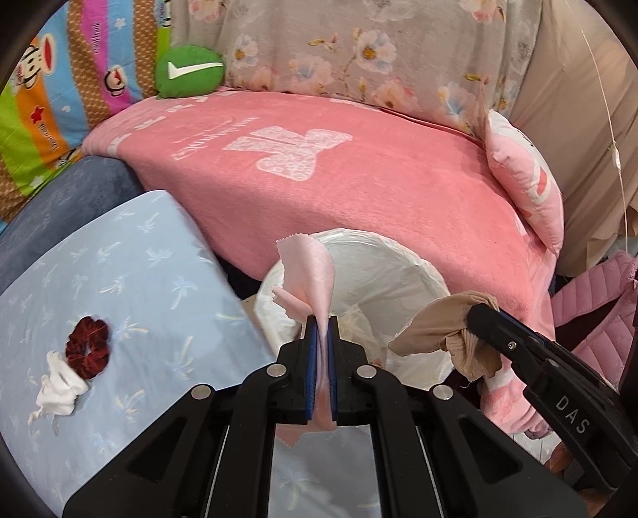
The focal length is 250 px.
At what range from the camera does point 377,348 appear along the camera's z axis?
0.417 meters

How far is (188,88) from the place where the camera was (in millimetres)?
781

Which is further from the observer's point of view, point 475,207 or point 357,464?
point 475,207

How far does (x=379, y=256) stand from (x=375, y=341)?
15.8 centimetres

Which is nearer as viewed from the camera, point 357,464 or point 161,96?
point 357,464

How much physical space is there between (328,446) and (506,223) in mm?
520

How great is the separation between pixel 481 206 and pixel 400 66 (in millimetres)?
595

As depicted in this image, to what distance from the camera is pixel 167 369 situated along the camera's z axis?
0.210 meters

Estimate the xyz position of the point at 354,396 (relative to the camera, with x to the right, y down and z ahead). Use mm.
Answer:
(9, 43, 69)

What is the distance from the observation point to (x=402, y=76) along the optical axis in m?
0.652

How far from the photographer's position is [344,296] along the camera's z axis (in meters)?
0.448

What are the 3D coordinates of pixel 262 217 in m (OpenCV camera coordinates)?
(-0.109, -0.076, 0.416)

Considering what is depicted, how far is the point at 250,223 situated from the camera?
1.428ft

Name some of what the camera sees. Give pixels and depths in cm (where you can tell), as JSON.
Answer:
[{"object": "crumpled white cloth", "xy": [58, 389]}, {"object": "pink blanket", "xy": [359, 171], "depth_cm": 44.7}, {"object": "dark red scrunchie", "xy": [89, 348]}, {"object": "pale pink cloth scrap", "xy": [315, 275], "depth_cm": 12.4}, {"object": "white-lined trash bin", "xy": [414, 275], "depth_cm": 35.3}, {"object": "green cushion", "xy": [190, 71], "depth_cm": 73.7}]

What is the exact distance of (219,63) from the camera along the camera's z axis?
2.646 feet

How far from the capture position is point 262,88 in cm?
89.3

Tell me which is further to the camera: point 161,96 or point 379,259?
point 161,96

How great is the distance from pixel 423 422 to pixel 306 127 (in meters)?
0.644
